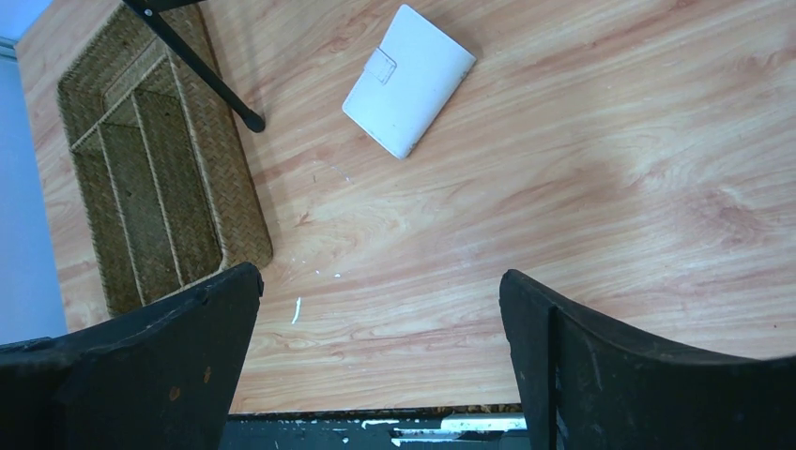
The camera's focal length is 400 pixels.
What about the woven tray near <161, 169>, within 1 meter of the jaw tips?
yes
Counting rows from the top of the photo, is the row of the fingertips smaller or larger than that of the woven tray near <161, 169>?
larger
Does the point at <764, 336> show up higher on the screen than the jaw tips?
no
